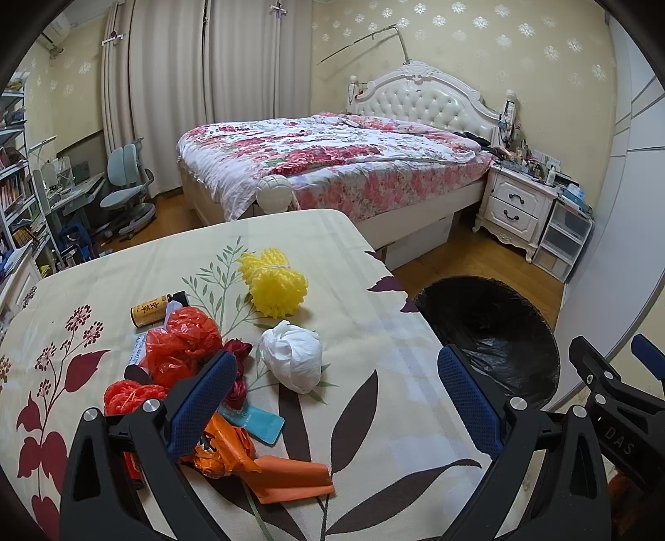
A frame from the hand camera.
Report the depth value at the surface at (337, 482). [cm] 13 cm.
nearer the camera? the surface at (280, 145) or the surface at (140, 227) The surface at (280, 145).
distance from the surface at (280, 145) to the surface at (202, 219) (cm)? 112 cm.
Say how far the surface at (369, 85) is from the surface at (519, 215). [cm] 208 cm.
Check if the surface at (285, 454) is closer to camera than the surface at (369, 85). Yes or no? Yes.
